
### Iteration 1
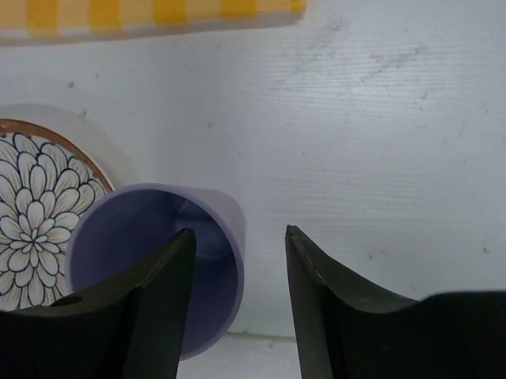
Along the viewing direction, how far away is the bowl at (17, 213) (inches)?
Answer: Roughly 11.5 inches from the viewpoint.
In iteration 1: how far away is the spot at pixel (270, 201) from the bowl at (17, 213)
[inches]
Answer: About 8.6 inches, straight-line.

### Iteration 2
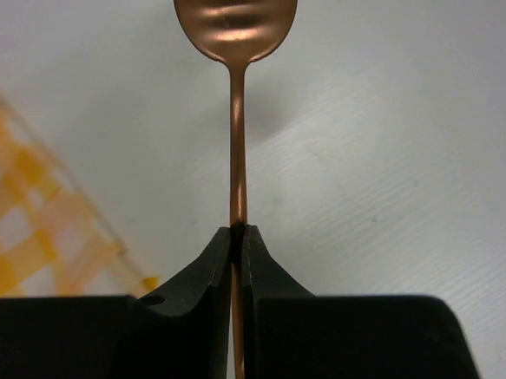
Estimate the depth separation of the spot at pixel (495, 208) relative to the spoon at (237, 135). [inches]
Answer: The gap is 3.1 inches.
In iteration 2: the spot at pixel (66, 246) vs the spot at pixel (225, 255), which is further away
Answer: The spot at pixel (66, 246), by depth.
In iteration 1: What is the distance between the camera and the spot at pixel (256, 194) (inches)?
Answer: Its depth is about 11.0 inches.
